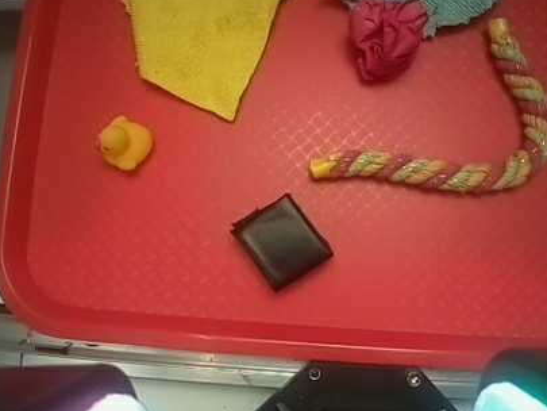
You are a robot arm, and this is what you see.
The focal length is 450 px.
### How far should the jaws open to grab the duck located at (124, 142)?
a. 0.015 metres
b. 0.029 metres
b. 0.029 metres

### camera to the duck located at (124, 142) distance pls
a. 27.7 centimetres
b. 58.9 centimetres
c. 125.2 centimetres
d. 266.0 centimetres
a. 27.7 centimetres

